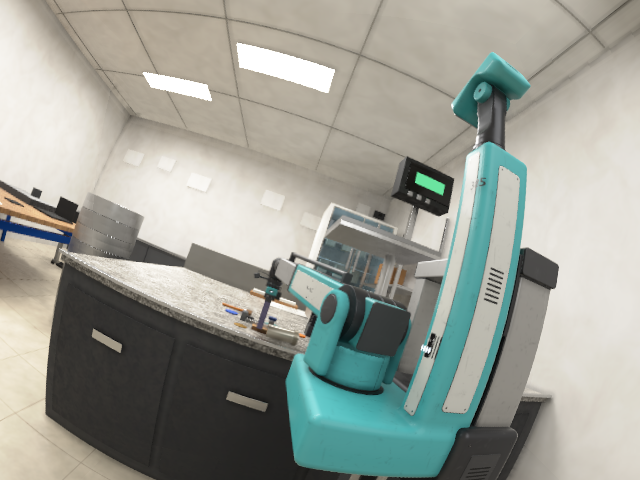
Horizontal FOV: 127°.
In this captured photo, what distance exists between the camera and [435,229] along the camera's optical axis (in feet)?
11.980

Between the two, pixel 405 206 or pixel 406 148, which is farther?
pixel 405 206

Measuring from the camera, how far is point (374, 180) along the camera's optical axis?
17.762ft

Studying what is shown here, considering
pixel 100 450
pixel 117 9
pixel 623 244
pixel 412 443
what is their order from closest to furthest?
pixel 412 443 → pixel 100 450 → pixel 623 244 → pixel 117 9

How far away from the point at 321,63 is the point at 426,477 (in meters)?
3.401

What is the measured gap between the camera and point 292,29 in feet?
7.819

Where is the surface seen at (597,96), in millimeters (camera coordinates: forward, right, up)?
(1279, 2118, 1095)

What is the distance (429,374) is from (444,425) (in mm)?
90

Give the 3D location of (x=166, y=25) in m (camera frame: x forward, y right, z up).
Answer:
(2.525, -1.892, 2.644)

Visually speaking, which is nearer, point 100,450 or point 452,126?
point 100,450

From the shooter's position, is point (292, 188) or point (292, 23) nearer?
point (292, 23)

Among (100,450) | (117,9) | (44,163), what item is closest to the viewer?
(100,450)

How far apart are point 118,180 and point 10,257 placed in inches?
133.18

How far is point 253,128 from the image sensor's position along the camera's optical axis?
4834 mm

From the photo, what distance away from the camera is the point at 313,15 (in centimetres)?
214.1

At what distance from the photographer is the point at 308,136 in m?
4.570

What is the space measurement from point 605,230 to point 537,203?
0.759 metres

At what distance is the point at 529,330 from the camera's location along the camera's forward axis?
0.394 meters

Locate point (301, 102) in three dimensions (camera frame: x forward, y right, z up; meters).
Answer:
(3.671, -0.254, 1.889)

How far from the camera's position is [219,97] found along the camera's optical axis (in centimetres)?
405.2

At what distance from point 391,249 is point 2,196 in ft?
13.063

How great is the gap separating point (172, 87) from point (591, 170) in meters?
5.525

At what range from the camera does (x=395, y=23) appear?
197.3cm
